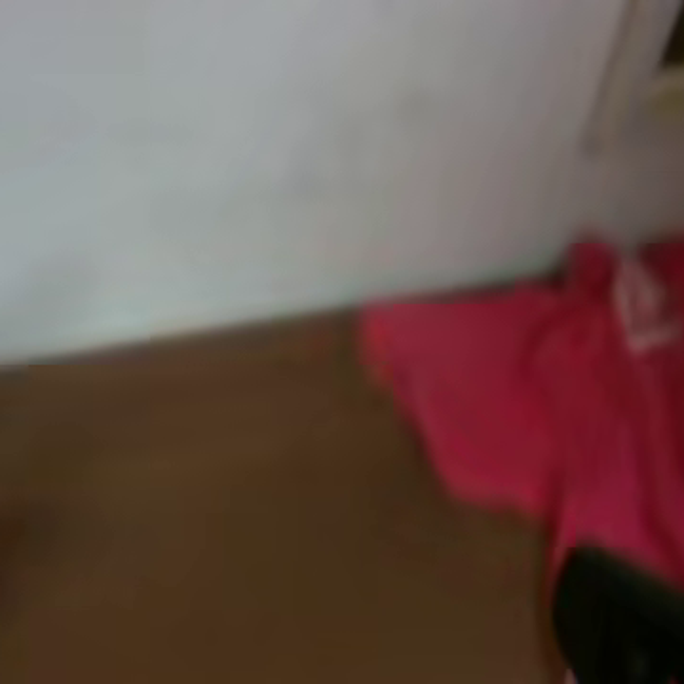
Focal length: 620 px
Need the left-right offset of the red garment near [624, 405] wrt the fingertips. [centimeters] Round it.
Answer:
right: 26
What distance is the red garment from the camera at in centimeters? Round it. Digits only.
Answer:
45
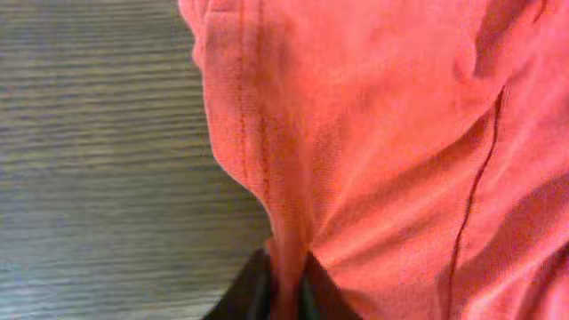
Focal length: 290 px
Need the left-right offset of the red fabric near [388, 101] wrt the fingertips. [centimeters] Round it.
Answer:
right: 4
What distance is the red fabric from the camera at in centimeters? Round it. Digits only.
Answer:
10
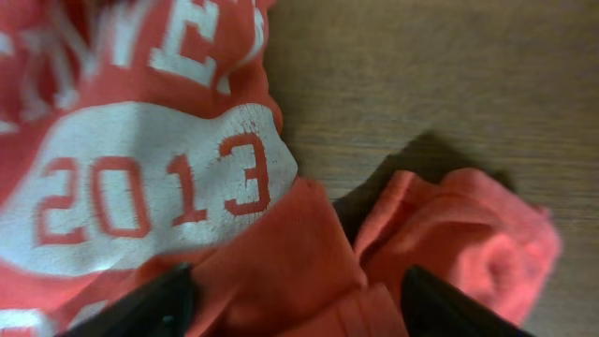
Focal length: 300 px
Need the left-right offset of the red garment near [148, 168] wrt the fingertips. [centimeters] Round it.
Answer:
left: 6
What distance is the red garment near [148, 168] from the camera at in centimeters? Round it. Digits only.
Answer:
11
